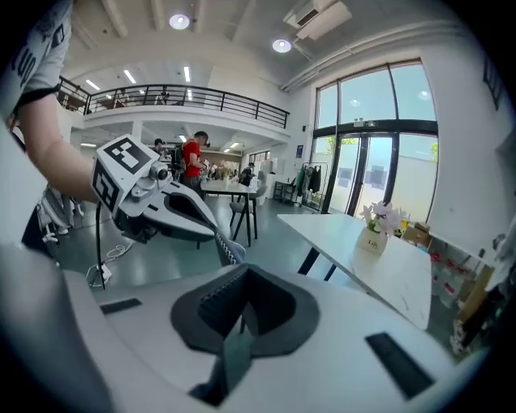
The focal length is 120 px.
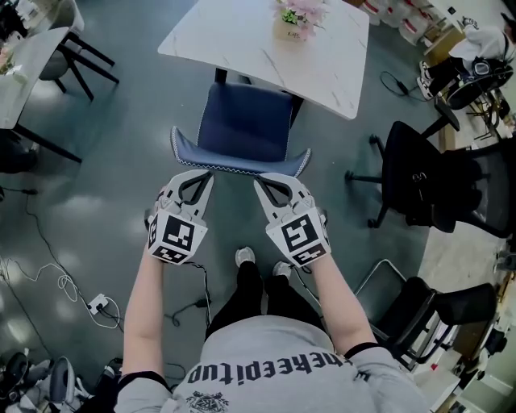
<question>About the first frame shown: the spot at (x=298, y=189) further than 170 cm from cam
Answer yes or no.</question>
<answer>yes</answer>
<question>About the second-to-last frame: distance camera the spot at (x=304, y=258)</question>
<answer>149 cm</answer>
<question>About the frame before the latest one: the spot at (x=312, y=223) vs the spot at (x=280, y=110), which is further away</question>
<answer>the spot at (x=280, y=110)</answer>
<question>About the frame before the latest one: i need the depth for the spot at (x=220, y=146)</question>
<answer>463 cm</answer>
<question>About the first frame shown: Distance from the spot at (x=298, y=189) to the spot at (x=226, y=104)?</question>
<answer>363 cm</answer>
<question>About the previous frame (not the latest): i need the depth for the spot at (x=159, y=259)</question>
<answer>103 cm</answer>
